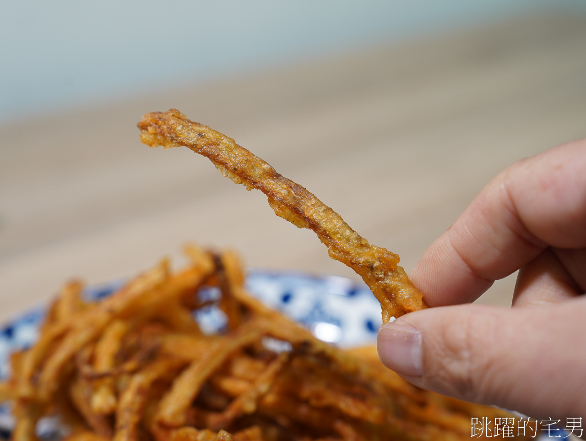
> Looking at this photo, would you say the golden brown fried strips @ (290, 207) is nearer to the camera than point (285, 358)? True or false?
True
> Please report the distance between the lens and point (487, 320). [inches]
5.5 in
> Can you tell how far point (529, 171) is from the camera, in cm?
16.6 cm
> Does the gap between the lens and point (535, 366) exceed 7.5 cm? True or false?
True
